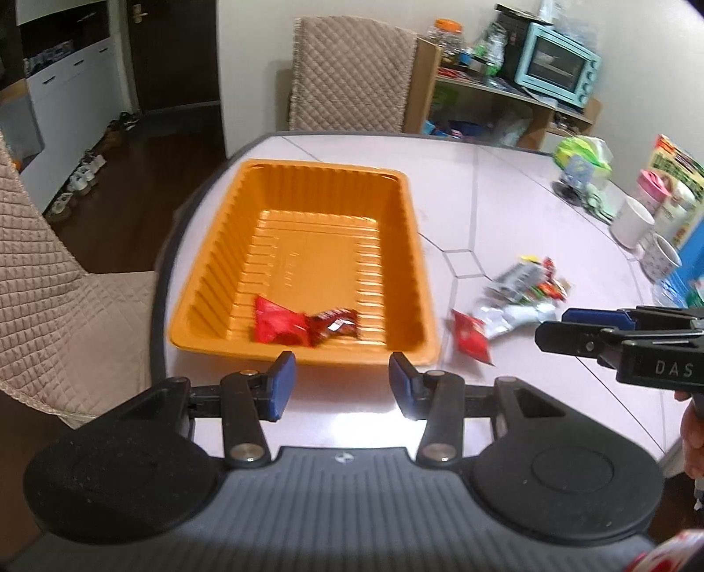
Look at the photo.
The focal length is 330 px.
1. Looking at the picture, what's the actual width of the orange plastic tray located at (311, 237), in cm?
That'd be about 21.4 cm.
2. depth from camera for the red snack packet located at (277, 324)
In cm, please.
Approximately 27.7 cm.
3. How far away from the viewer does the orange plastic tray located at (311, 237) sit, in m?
It's roughly 0.409 m from the lens.
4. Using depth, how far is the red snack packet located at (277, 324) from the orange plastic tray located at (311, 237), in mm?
Looks like 162 mm.
